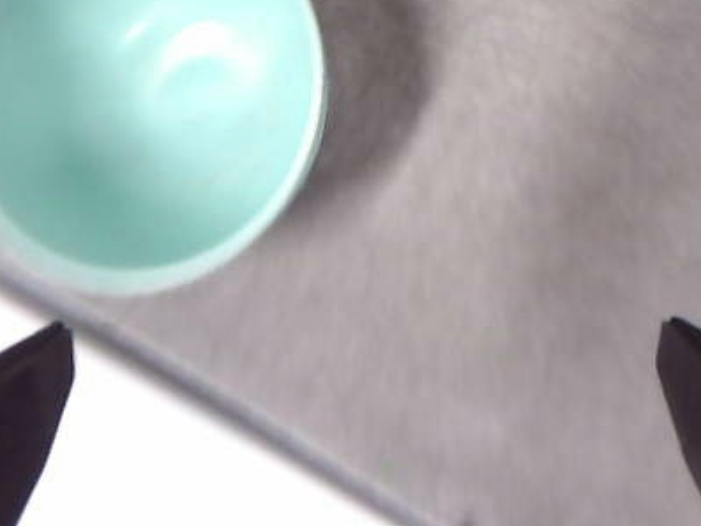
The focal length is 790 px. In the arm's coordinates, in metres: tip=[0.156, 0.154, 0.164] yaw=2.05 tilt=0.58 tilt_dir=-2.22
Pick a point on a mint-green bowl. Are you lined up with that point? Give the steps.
Mint-green bowl: pixel (133, 96)
Going straight down, the gripper lands at: (484, 310)
Gap right in the picture ≈ -0.121 m
Gap up in the picture ≈ 0.073 m
Picture right, in the arm's axes = (cos(yaw), sin(yaw)) = (cos(2.05), sin(2.05)) = (-0.461, 0.887)
Picture up, in the arm's axes = (-sin(yaw), cos(yaw)) = (-0.887, -0.461)
Move = gap right × picture right + gap up × picture up = -0.121 × (-0.461, 0.887) + 0.073 × (-0.887, -0.461) = (-0.009, -0.141) m
New position = tip + move = (0.156, 0.154) + (-0.009, -0.141) = (0.147, 0.013) m
Distance to move = √((-0.009)² + (-0.141)²) = 0.141 m
Lined up (within 0.02 m)? 0.141 ≥ 0.02, so no
